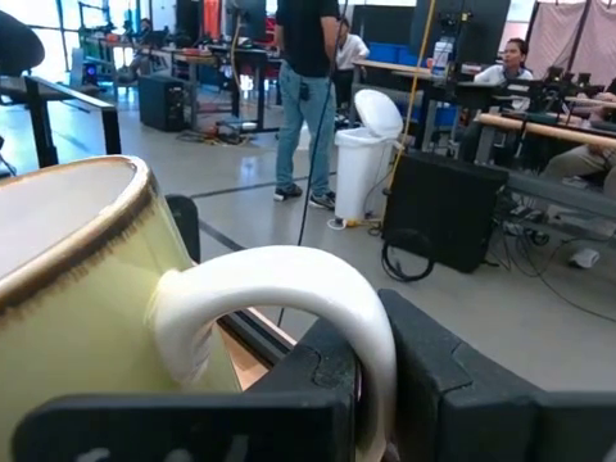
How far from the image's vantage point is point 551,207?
254.9 cm

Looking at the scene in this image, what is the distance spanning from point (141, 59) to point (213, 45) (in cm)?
98.0

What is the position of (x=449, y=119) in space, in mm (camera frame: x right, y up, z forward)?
(1206, 941, 3467)

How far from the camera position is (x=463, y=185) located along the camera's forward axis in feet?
7.188

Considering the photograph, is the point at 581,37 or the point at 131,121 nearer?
the point at 581,37

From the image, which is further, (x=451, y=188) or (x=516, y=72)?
(x=516, y=72)

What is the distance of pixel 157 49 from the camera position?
14.729ft

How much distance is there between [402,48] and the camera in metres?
3.582

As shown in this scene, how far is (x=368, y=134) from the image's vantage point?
2.735 metres

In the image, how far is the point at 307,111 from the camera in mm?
2638

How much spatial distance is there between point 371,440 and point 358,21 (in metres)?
4.310

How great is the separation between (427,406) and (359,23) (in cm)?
430.6

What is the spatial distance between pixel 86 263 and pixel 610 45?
3.810 meters

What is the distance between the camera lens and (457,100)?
8.546 feet

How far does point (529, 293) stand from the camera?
2148mm

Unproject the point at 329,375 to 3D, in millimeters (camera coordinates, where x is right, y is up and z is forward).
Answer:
(3, -22, 62)

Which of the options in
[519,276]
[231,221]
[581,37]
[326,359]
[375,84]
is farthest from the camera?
[375,84]

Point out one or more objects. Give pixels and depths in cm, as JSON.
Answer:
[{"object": "mug", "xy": [40, 295], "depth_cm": 6.6}]
